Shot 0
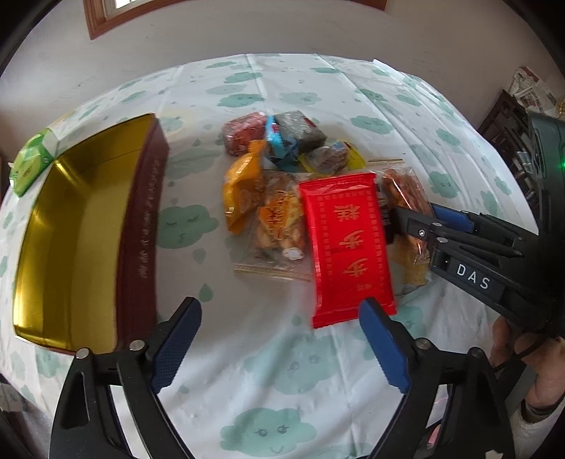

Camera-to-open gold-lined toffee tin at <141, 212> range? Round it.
14 cm
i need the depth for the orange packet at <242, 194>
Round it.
16 cm
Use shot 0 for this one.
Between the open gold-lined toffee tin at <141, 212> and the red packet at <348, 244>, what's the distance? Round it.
15 cm
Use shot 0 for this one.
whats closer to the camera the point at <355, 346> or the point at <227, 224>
the point at <355, 346>
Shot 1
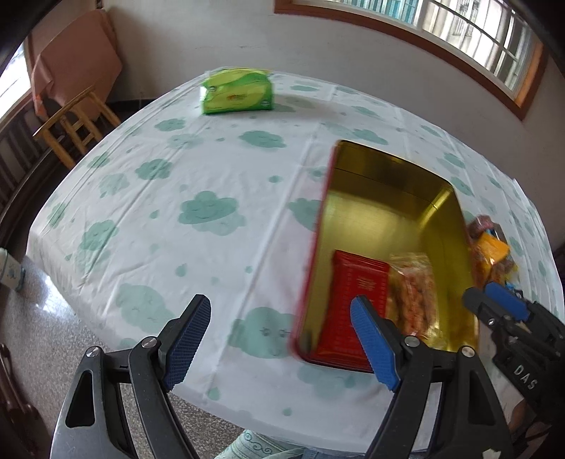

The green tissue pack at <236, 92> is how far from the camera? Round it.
31 cm
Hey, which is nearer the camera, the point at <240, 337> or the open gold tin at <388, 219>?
the point at <240, 337>
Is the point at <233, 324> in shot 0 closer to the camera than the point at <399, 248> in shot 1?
yes
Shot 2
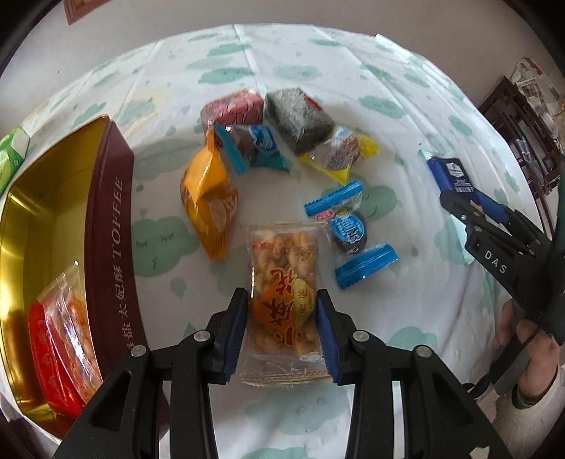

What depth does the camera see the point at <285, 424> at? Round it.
10 cm
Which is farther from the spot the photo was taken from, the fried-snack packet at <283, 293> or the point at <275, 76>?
the point at <275, 76>
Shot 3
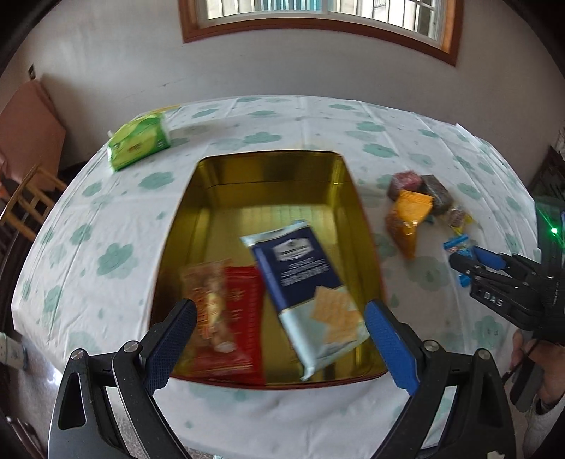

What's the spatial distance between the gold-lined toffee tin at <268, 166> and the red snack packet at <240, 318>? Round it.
18 cm
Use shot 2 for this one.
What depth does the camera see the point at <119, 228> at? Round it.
11 cm
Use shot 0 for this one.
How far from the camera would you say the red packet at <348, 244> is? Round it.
14 cm
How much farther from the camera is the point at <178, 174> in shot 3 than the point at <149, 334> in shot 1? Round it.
15 cm
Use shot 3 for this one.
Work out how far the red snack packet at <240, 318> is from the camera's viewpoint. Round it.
17 cm
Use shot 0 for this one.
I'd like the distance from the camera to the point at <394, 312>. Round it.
14 cm
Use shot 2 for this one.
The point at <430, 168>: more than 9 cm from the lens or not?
yes
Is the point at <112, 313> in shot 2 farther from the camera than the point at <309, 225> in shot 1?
no
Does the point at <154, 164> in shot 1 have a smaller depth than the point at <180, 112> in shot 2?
no
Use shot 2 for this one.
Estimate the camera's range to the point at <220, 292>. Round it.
13 cm
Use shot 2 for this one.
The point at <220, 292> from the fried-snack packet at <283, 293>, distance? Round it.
4 cm
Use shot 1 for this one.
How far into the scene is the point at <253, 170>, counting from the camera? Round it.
26 cm
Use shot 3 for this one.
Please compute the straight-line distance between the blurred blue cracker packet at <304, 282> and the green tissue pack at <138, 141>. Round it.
40 cm
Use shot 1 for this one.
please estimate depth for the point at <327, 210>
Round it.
24 cm
